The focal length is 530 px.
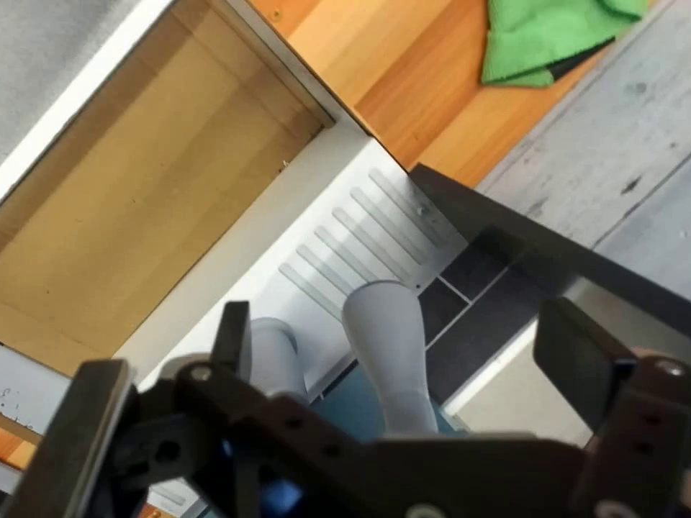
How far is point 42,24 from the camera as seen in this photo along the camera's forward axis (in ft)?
2.448

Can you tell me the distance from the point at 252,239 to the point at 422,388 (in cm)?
23.2

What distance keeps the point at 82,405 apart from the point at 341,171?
287mm

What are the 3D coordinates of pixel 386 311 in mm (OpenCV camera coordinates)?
(17, 23, 228)

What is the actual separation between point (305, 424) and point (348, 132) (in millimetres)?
341

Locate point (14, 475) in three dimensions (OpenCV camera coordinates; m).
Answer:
(-0.237, 0.156, 0.363)

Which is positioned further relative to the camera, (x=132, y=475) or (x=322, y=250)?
(x=322, y=250)

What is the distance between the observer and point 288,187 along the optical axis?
0.422 m

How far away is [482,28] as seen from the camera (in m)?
0.354

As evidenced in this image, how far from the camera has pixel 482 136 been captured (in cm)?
38.4

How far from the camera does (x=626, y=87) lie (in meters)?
0.353

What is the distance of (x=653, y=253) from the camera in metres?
0.268

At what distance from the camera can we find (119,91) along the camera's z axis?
38.1 centimetres

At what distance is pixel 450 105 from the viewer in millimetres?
369

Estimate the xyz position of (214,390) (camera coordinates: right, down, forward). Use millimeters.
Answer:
(-26, 27, 105)

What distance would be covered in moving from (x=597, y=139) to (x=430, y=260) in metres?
0.138

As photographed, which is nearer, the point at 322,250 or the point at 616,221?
the point at 616,221

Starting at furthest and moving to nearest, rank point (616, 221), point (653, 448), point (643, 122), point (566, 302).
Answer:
point (643, 122) > point (616, 221) > point (566, 302) > point (653, 448)

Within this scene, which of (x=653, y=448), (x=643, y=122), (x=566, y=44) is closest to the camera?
(x=653, y=448)

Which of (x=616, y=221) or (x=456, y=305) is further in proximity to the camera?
(x=456, y=305)

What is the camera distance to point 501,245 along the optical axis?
1.055 feet

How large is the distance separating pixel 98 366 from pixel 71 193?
338mm

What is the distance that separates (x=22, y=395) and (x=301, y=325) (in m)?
0.225
